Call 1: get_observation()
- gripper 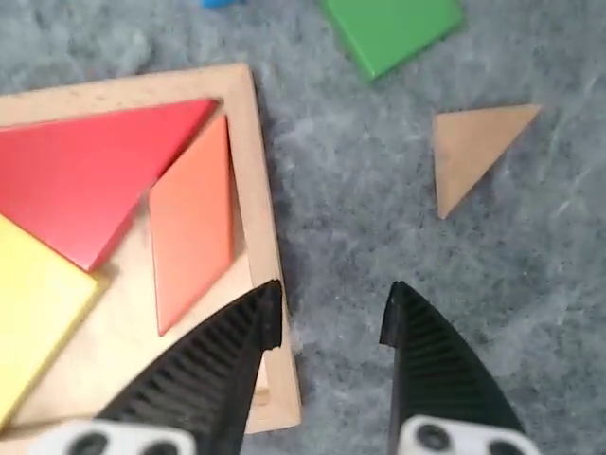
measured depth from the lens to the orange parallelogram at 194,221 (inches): 5.6
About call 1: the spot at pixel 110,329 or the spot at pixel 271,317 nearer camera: spot at pixel 271,317
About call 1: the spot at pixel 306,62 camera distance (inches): 5.8
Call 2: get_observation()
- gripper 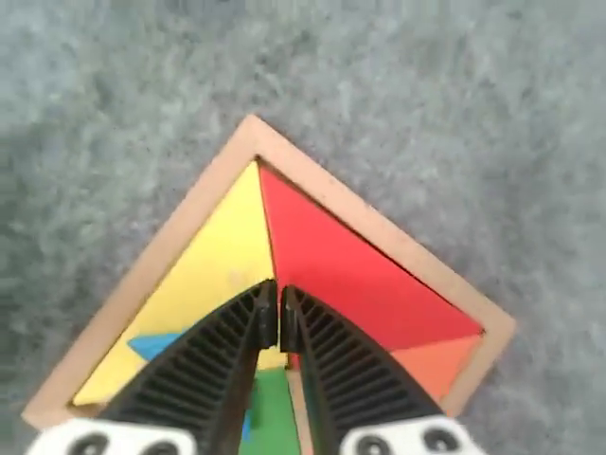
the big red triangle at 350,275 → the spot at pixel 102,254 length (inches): 3.5
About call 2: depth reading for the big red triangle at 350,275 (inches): 6.1
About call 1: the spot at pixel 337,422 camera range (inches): 6.3
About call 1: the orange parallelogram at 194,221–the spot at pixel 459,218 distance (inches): 3.6
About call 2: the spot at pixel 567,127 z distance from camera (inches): 6.9
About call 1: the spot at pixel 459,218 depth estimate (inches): 6.0
